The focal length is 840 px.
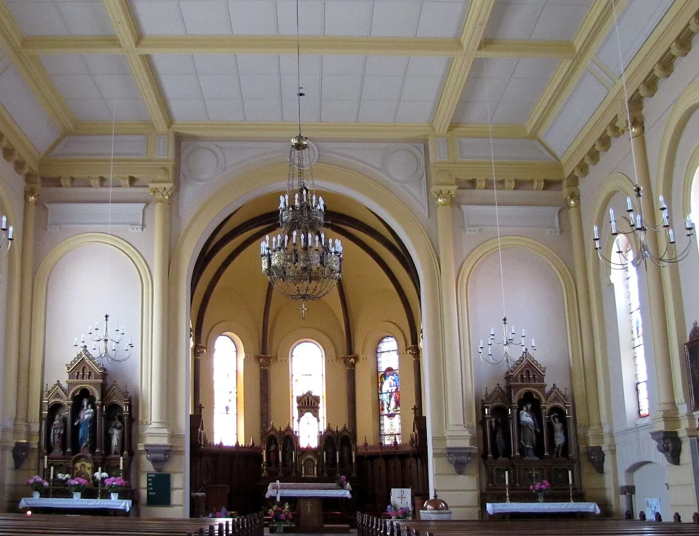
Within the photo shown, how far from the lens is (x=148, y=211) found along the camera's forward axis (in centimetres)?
1772

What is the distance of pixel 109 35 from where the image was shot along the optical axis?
14.5 m

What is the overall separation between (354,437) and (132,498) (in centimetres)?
1126

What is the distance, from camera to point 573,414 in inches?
674

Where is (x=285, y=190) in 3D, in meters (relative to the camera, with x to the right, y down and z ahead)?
(-1.42, -1.70, 18.61)

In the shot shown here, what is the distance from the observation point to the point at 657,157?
46.0 feet

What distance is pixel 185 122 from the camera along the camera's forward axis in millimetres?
17850

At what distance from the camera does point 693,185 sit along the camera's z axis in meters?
13.1

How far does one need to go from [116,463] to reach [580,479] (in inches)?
357

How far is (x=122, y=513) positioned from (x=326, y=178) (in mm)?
8091

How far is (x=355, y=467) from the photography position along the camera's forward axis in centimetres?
2540

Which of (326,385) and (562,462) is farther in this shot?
(326,385)

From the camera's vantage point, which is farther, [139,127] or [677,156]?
[139,127]

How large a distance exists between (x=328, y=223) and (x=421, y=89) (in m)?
5.16

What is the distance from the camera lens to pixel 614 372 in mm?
16504

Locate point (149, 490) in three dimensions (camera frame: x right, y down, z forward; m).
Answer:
(-3.90, 4.34, 16.09)

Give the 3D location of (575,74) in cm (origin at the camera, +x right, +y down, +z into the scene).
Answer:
(411, -352, 1570)

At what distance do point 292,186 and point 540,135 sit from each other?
17.7 ft

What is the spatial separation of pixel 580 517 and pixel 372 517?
4279mm

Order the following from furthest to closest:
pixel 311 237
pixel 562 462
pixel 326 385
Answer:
pixel 326 385
pixel 562 462
pixel 311 237

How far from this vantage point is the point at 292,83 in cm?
1643

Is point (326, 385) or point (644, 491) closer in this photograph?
point (644, 491)

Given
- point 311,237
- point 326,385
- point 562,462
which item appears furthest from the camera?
point 326,385
